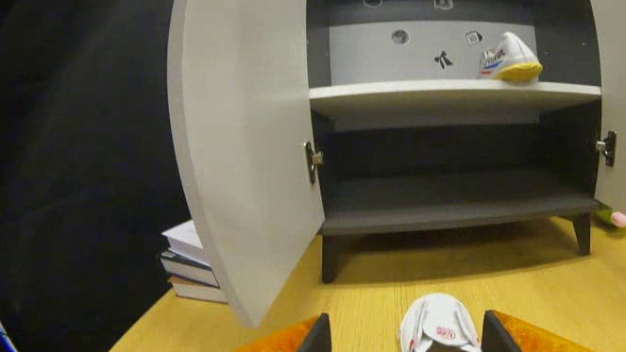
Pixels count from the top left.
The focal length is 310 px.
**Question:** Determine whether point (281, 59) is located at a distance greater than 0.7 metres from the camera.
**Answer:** No

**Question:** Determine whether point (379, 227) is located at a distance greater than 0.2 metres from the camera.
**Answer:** Yes

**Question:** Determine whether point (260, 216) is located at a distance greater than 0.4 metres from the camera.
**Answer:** No

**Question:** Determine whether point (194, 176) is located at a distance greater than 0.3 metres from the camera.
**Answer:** No

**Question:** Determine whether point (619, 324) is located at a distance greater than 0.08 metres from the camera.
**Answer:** Yes

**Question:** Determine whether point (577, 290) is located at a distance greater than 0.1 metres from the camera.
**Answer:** Yes

